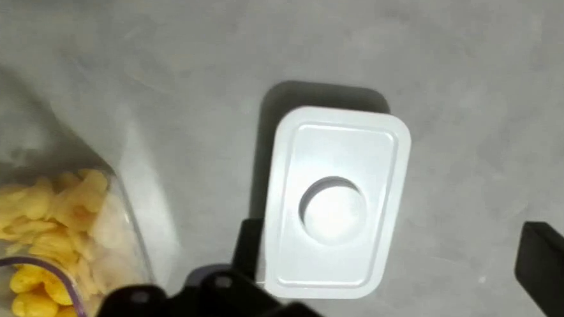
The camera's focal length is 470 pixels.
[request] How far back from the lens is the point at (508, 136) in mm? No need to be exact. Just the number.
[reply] 396
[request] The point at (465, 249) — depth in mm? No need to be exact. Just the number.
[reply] 427
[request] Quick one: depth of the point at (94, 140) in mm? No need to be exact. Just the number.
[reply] 352
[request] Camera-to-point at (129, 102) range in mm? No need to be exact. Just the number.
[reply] 347
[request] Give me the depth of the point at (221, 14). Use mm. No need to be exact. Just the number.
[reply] 336
